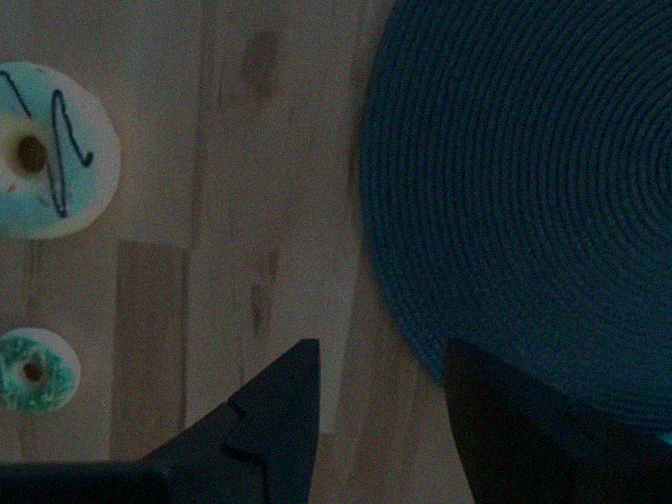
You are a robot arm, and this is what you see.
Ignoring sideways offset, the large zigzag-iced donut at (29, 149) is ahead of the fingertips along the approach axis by 5.9 inches.
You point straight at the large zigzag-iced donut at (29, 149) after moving 6.5 inches to the left and 1.1 inches up.
